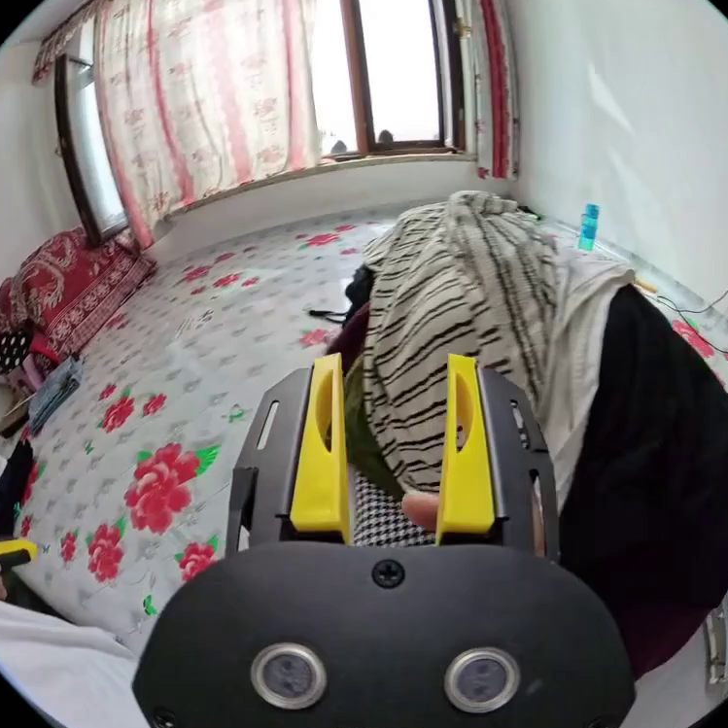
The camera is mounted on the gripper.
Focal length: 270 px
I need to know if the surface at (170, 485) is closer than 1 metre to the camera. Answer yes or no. Yes
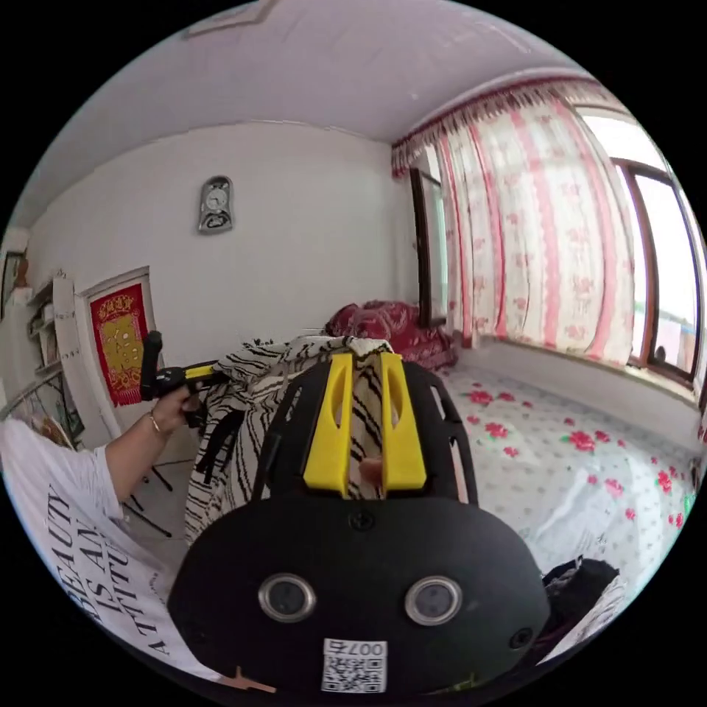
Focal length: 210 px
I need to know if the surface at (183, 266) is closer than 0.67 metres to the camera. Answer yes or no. No
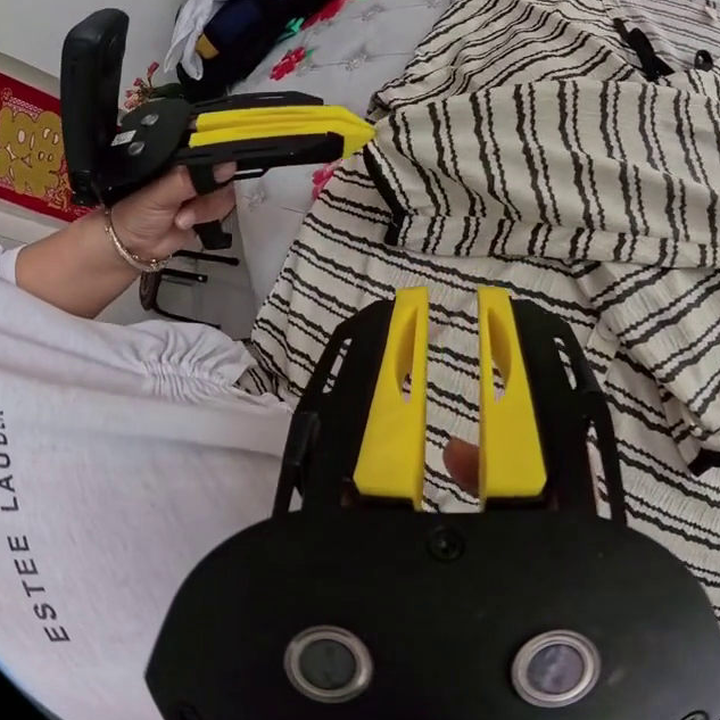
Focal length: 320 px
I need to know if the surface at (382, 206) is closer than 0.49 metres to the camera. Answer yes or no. Yes
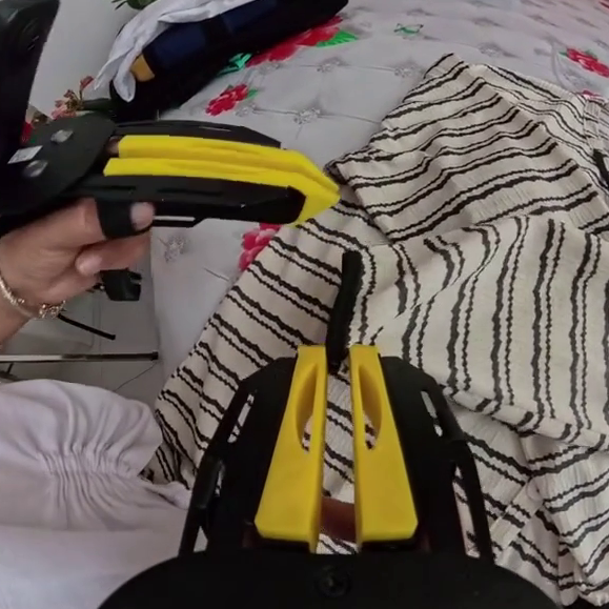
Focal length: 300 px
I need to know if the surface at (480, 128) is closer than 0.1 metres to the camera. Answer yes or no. No
